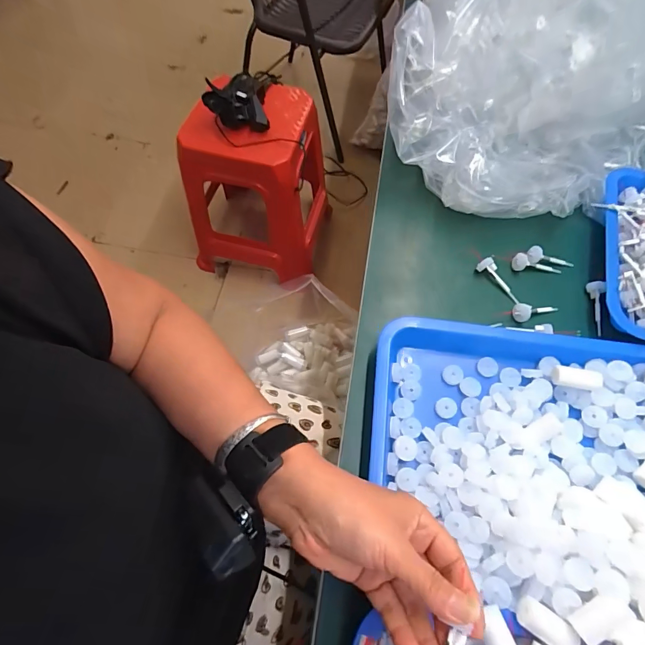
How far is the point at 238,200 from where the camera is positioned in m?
1.41

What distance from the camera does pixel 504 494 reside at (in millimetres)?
340

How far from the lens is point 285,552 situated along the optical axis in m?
0.49

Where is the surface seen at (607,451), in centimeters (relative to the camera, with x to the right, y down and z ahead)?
(27.7, 12.6, 37.6)

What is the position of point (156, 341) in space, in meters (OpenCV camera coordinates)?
(-0.131, 0.015, 0.306)

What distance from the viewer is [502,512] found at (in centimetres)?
33.1

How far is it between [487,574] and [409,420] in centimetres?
13.7

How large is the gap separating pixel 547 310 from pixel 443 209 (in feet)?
0.59

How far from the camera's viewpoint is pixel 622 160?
0.52 metres

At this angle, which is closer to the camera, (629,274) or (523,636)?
(523,636)

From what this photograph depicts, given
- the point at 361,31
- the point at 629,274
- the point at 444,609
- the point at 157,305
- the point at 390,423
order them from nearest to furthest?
the point at 444,609
the point at 157,305
the point at 390,423
the point at 629,274
the point at 361,31

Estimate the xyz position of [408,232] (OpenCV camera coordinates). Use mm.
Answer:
(112, -118, 504)

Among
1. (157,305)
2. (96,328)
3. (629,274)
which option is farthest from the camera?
(629,274)

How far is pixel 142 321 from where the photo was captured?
310 mm

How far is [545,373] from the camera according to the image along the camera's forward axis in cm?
40.4

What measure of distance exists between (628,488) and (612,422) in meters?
0.07

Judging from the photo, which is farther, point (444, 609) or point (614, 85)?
point (614, 85)

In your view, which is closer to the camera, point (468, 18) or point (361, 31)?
point (468, 18)

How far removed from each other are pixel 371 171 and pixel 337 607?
1486 millimetres

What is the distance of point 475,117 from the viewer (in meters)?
0.49

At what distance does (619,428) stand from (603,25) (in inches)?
18.71

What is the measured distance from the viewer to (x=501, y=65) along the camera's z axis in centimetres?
50.6

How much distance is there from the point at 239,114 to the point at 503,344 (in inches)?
32.19
